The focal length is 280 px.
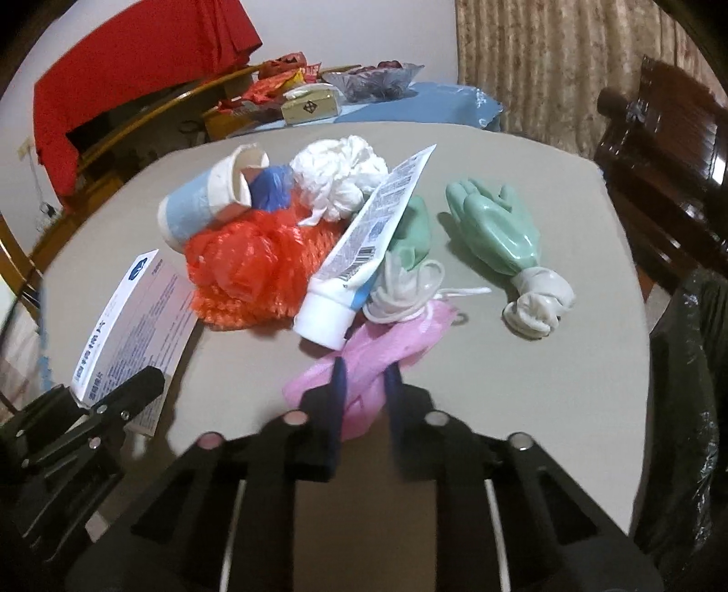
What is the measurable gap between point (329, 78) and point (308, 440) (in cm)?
77.9

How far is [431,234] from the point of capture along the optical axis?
20.2cm

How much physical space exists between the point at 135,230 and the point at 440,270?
1.515 feet

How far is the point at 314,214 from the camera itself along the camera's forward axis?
16.2 centimetres

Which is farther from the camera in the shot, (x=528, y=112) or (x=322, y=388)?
(x=528, y=112)

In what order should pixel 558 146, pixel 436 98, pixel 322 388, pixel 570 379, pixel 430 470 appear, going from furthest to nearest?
pixel 558 146
pixel 436 98
pixel 570 379
pixel 322 388
pixel 430 470

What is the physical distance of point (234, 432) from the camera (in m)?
0.128

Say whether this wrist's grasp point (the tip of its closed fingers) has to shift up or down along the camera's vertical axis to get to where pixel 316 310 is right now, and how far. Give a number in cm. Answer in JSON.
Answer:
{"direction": "up", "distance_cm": 3.1}

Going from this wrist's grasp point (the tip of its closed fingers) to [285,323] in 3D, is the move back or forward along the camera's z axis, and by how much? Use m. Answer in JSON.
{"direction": "forward", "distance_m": 0.041}

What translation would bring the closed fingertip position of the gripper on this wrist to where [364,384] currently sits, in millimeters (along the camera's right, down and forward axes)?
(-2, 0, -13)

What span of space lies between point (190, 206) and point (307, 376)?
4.67 inches

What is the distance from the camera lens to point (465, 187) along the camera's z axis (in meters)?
0.187

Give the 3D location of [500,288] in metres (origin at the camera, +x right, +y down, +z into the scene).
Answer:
(0.087, -0.007, 0.164)

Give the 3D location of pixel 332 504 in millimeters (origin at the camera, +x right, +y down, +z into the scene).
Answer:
(-15, 93, 101)

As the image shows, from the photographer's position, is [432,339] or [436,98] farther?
[436,98]

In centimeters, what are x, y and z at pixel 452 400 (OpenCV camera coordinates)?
(4.3, 5.0, 12.6)

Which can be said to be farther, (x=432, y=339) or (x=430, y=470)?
(x=432, y=339)

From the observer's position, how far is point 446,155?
297 mm

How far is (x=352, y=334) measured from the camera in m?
0.144

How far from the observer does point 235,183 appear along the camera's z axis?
0.429 ft

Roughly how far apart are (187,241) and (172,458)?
13.4 cm

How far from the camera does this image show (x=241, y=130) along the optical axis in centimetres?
59.5

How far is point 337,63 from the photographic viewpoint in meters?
1.305

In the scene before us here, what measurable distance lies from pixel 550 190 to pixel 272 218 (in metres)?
0.275

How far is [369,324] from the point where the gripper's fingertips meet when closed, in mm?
26

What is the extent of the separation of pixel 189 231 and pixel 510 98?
233.4cm

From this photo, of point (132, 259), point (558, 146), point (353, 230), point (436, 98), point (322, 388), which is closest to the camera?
point (322, 388)
